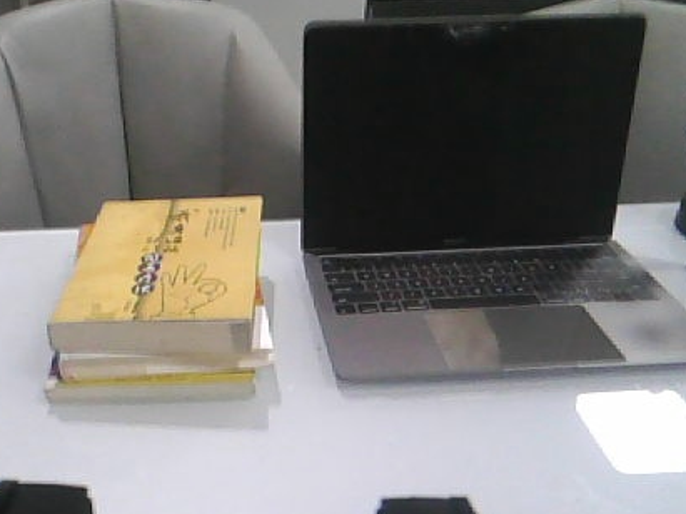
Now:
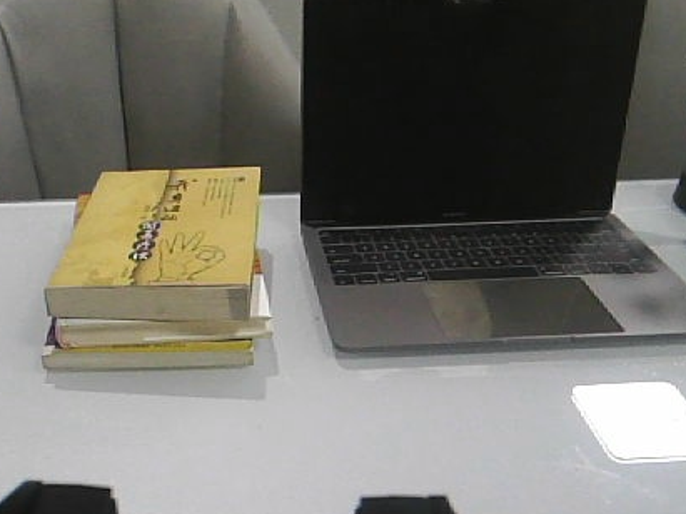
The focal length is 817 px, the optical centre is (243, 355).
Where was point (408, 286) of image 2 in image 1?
[409, 314]
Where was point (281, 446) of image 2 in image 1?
[284, 478]
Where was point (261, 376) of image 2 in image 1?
[263, 407]
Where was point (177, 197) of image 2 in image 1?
[179, 228]
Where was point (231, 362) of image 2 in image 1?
[233, 394]
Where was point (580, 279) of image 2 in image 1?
[581, 307]
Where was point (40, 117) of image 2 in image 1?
[43, 143]
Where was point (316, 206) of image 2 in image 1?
[317, 233]
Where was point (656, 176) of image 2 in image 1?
[657, 200]
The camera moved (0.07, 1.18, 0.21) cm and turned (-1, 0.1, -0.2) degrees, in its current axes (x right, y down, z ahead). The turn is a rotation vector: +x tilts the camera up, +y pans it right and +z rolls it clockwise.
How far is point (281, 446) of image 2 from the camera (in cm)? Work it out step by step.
Match in image 1: (284, 478)
Lens distortion: small
Without the rotation = (284, 478) rotated by (1, -0.1, 0.2) degrees = (282, 464)
Disparity in y = 464 - 446 = 18 px
Pixels from centre = 464 - 355 = 109 px
Depth = (focal length * move down - pixels from centre * move ahead) / disparity = (817 * 1.18 - 109 * 0.21) / 18 = (964.06 - 22.89) / 18 = 941.17 / 18 = 52.3 cm
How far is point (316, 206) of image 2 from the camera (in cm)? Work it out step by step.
Match in image 1: (317, 233)
Lens distortion: small
Without the rotation = (317, 233) rotated by (1, -0.1, 0.2) degrees = (316, 219)
Disparity in y = 219 - 206 = 13 px
Pixels from centre = 219 - 355 = -136 px
Depth = (focal length * move down - pixels from centre * move ahead) / disparity = (817 * 1.18 - (-136) * 0.21) / 13 = (964.06 - (-28.56)) / 13 = 992.62 / 13 = 76.4 cm
